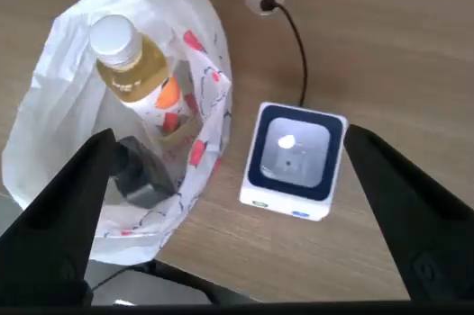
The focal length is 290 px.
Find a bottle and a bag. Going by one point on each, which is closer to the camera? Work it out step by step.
Bottle: pixel (135, 72), depth: about 27.2 cm
Bag: pixel (68, 108), depth: about 42.1 cm
Depths: 27.2 < 42.1
Closer to the camera: bottle
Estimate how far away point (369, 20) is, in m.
0.43
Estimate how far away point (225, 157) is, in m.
0.39
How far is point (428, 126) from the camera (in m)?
0.37
